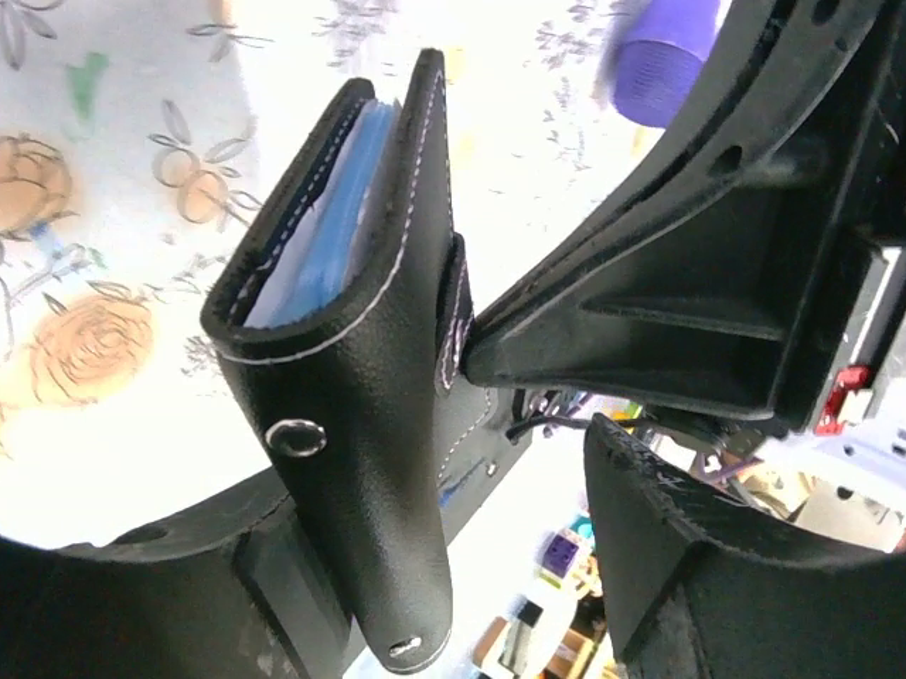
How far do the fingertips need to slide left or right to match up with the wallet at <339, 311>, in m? left: 0.013 meters
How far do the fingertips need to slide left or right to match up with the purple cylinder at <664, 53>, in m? right: 0.090 meters
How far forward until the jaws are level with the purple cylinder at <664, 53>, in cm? approx. 21.9 centimeters
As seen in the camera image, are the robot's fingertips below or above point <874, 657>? above
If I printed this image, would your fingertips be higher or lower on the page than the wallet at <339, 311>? lower
